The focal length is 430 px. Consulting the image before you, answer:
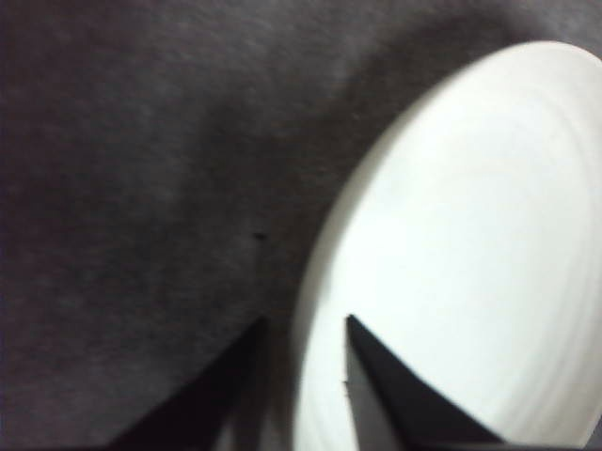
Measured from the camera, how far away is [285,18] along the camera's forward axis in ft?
0.380

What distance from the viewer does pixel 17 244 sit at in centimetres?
9.3

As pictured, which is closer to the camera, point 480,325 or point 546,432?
point 480,325

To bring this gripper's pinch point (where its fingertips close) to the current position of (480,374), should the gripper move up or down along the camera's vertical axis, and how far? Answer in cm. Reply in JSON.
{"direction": "down", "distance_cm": 3.9}

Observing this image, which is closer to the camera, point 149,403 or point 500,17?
point 149,403

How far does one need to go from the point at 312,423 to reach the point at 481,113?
0.393ft

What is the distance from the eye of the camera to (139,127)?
102 mm

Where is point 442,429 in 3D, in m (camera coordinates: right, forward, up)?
(0.022, 0.070, -0.033)

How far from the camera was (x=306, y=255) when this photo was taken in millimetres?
134

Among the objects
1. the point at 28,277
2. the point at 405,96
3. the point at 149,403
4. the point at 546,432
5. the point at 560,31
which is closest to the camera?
the point at 28,277

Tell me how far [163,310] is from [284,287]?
36mm

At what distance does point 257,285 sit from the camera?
0.127 metres

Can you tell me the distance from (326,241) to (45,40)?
0.289 ft

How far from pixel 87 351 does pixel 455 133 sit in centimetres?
13.2

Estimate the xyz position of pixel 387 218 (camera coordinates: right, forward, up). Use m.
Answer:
(0.027, 0.145, 0.003)

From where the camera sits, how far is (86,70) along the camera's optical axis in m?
0.094

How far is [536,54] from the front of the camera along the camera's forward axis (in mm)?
136

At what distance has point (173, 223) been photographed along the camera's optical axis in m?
0.110

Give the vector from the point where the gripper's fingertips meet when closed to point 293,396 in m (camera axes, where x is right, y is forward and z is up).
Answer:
(-0.005, -0.010, -0.016)

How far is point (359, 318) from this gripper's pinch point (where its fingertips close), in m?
0.028

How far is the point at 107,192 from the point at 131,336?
3.8 cm

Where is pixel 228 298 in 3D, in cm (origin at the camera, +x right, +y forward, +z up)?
(-2.3, 12.3, -2.1)

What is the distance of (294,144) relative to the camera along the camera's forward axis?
0.125 meters

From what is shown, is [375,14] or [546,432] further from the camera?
[546,432]

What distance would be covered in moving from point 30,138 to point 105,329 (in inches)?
1.87

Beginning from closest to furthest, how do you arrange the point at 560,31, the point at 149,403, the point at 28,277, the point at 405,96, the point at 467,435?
the point at 467,435, the point at 28,277, the point at 149,403, the point at 405,96, the point at 560,31

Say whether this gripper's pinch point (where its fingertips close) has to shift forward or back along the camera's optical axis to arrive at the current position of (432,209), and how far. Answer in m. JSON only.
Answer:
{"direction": "forward", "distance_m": 0.033}
